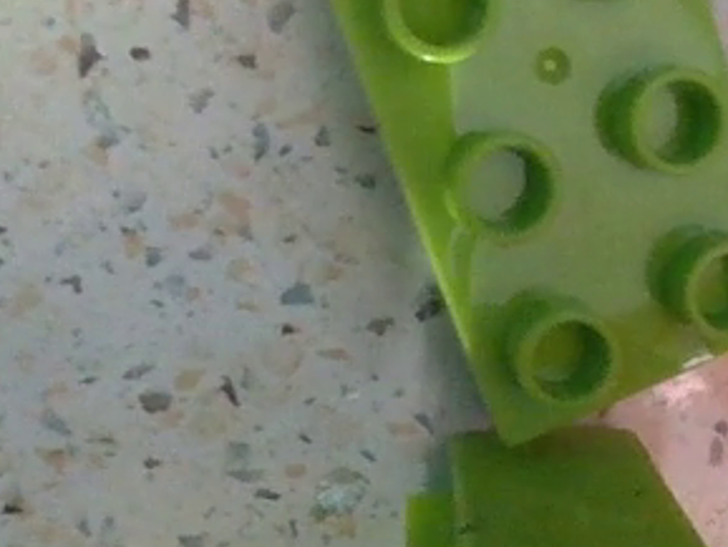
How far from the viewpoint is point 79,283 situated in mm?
93

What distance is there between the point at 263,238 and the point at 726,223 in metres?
0.043

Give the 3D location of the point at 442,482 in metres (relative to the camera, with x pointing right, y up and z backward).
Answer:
(0.008, -0.021, -0.100)

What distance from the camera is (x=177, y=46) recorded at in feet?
0.295

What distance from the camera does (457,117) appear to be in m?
0.082

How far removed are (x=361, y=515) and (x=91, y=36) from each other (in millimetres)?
52

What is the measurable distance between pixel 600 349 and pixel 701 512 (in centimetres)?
3.1

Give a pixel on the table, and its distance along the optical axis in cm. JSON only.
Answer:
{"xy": [84, 283], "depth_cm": 9.3}

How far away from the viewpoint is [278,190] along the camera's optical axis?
93mm

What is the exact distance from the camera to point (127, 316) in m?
0.094

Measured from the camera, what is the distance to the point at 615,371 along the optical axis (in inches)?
3.32

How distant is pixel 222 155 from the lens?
92 mm

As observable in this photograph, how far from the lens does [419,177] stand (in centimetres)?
8.3

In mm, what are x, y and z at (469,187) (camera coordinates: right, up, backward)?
(9, 7, -83)
